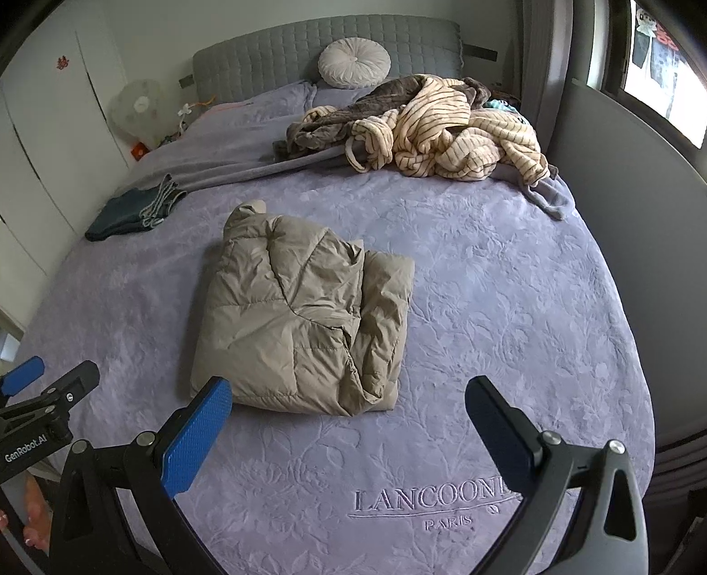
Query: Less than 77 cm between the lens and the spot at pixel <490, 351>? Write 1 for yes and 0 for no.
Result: 1
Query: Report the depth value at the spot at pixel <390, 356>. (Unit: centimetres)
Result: About 31.5 cm
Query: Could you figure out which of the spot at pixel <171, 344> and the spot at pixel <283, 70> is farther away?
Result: The spot at pixel <283, 70>
